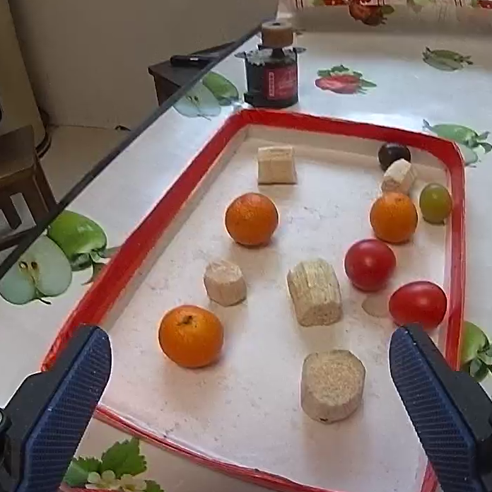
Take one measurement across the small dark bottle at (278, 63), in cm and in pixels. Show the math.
True size ≈ 5.7 cm
Edges: (244, 61), (298, 65)
Size in pixels = √((298 − 244)² + (65 − 61)²) = 54 px
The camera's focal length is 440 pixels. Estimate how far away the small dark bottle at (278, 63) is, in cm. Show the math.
Depth = focal length × true size ÷ size in pixels = 440 × 5.7 ÷ 54 = 46.4 cm
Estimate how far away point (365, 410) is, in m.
0.20
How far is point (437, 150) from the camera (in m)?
0.35
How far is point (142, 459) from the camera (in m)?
0.19
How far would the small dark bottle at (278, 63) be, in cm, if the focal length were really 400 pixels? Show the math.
Depth = focal length × true size ÷ size in pixels = 400 × 5.7 ÷ 54 = 42.2 cm
